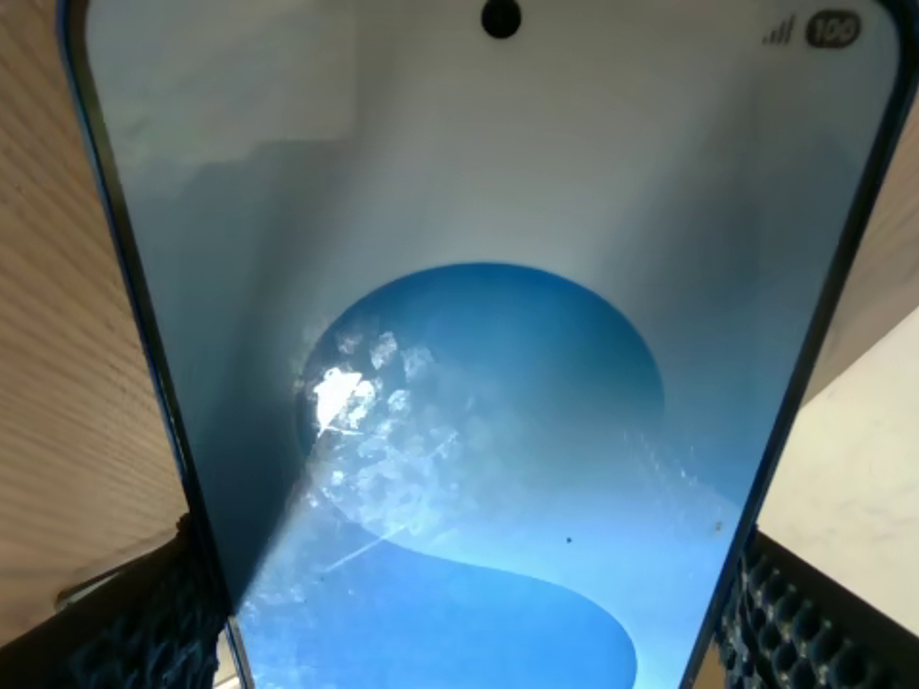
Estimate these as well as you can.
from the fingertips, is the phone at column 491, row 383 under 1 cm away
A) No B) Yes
A) No
